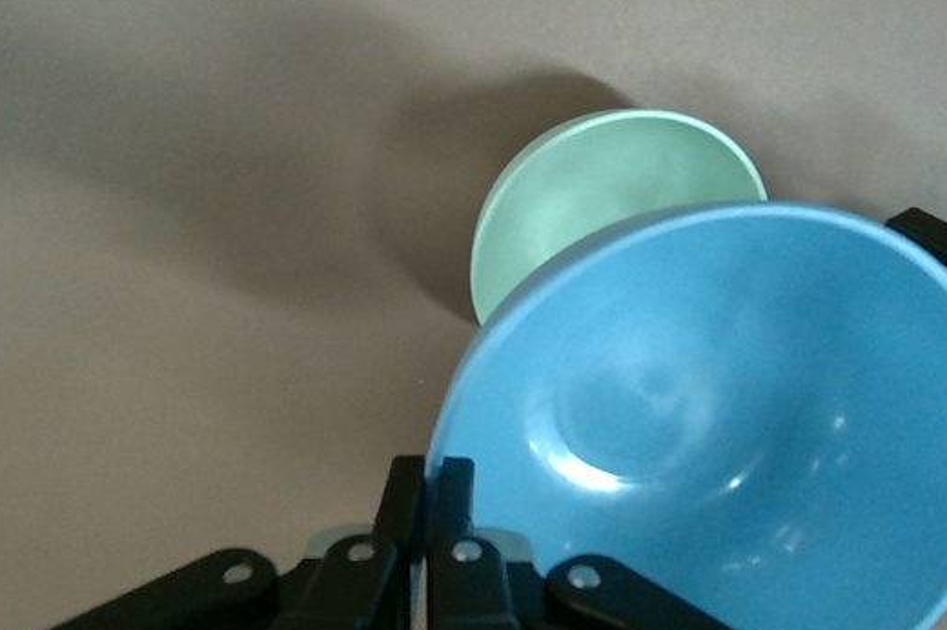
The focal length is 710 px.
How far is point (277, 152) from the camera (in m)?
0.313
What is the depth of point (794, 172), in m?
0.361
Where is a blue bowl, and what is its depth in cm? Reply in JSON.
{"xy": [742, 423], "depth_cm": 19.8}
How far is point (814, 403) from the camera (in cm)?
18.8
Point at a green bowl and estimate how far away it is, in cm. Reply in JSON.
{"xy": [598, 199], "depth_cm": 32.9}
